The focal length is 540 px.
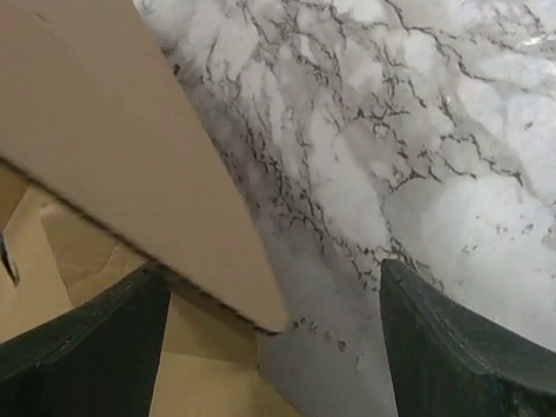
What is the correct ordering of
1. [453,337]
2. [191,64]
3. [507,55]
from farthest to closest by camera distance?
[191,64], [507,55], [453,337]

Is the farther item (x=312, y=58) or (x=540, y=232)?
(x=312, y=58)

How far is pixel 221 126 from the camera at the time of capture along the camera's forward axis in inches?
11.77

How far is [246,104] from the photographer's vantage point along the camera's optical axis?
11.38 inches

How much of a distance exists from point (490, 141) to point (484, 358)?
0.424ft

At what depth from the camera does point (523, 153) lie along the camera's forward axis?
0.596 ft

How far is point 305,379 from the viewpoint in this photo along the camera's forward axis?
0.219m

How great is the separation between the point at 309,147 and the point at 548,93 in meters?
0.104

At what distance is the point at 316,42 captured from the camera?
0.869 ft

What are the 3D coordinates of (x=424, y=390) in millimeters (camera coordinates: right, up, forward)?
(28, -34, 101)

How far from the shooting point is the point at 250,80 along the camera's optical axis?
0.958ft

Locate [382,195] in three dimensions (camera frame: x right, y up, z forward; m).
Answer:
(0.042, 0.005, 0.216)

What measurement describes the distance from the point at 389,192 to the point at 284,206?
0.181 ft

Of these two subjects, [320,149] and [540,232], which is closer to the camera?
[540,232]

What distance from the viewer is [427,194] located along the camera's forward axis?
203 mm

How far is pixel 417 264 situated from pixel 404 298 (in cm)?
8.5

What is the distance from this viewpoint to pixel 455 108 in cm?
20.4

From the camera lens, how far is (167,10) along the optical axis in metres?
0.373

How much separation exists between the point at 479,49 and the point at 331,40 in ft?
0.254

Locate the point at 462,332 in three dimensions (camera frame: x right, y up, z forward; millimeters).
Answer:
(31, -21, 91)

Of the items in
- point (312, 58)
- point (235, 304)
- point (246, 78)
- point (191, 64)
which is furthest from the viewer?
point (191, 64)

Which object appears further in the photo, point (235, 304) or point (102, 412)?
point (235, 304)

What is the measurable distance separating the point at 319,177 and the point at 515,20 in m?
0.100
